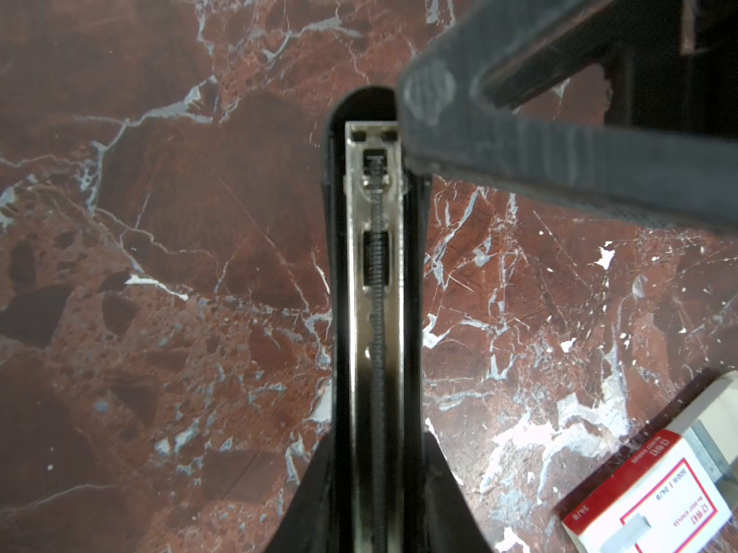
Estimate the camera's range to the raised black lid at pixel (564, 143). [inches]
Roughly 2.0 in.
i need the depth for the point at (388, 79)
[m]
That's 0.164 m.
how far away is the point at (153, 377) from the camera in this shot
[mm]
Somewhere near 138 mm.
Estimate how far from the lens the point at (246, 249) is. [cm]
14.8 cm or so.
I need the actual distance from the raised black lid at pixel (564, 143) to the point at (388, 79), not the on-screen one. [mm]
About 140 mm, straight-line.
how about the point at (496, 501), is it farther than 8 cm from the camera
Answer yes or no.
yes
